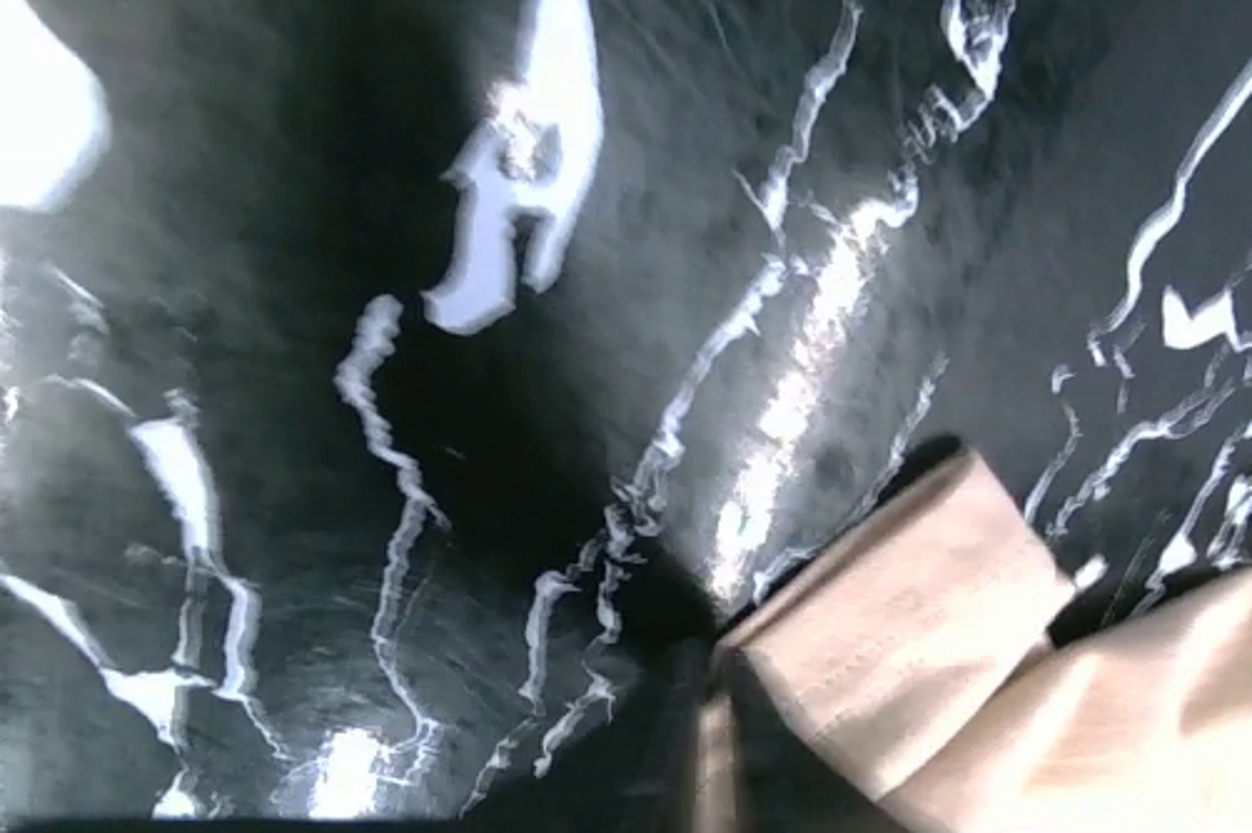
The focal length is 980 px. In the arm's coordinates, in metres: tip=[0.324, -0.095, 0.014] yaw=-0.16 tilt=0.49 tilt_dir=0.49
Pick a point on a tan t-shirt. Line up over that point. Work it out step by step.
Tan t-shirt: pixel (1163, 712)
Going straight down, the gripper lands at: (707, 671)
Offset right in the image ≈ 0.090 m
Offset up in the image ≈ -0.030 m
Image right, in the arm's axes = (cos(yaw), sin(yaw)) = (cos(-0.16), sin(-0.16)) = (0.987, -0.159)
Image up, in the arm's axes = (-sin(yaw), cos(yaw)) = (0.159, 0.987)
Move = offset right * image right + offset up * image up = 0.090 * (0.987, -0.159) + (-0.030) * (0.159, 0.987) = (0.084, -0.044) m
New position = tip + move = (0.324, -0.095) + (0.084, -0.044) = (0.408, -0.139) m
Length of the move = sqrt(0.084^2 + (-0.044)^2) = 0.095 m
Already lined up (within 0.02 m)? 0.095 >= 0.02, so no
